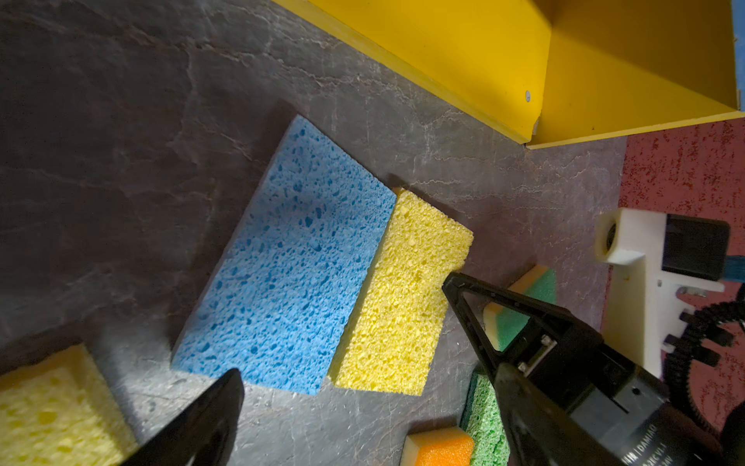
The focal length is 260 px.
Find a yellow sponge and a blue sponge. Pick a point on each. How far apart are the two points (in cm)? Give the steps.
Yellow sponge: pixel (384, 355), depth ≈ 17.0 cm
Blue sponge: pixel (267, 321), depth ≈ 12.9 cm
Offset across the image ≈ 6.8 cm
Depth offset = 17.0 - 12.9 = 4.1 cm
Total distance = √(offset across the image² + depth offset²) = √(6.8² + 4.1²) = 7.9 cm
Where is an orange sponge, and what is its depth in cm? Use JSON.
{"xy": [443, 447], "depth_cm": 21.0}
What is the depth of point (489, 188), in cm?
24.9
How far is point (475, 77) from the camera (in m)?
0.205
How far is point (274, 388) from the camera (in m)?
0.133
